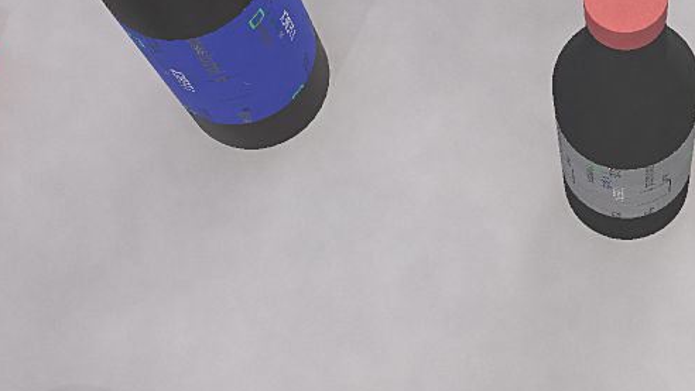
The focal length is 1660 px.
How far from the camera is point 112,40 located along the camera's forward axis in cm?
86.5

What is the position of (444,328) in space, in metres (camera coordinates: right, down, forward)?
(0.046, 0.064, 0.794)

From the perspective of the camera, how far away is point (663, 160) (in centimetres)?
68.1

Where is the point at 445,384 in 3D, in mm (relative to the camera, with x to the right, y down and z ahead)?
(47, 90, 787)

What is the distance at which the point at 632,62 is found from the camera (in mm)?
606

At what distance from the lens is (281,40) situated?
744 millimetres

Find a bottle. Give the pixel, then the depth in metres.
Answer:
(626, 103), 0.636 metres

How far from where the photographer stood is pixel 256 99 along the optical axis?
2.532 ft

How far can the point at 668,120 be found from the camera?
0.651m

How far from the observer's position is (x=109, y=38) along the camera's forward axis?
866mm

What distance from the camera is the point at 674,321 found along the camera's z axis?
0.777 m
